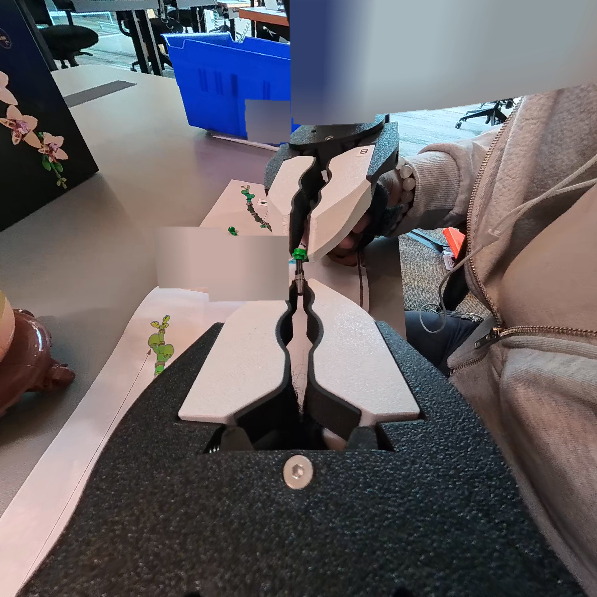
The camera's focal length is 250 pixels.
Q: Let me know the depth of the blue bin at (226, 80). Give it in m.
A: About 0.345 metres from the camera.
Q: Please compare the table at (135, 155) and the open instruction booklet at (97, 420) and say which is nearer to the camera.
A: The open instruction booklet is closer.
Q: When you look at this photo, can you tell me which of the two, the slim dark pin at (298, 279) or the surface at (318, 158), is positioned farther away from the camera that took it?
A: Probably the surface at (318, 158).
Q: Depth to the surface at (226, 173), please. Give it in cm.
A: The surface at (226, 173) sits about 34.3 centimetres away.
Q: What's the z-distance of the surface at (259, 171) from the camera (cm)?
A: I'd say 35.8 centimetres.
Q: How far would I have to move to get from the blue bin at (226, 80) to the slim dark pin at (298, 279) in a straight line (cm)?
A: It's about 37.7 centimetres.
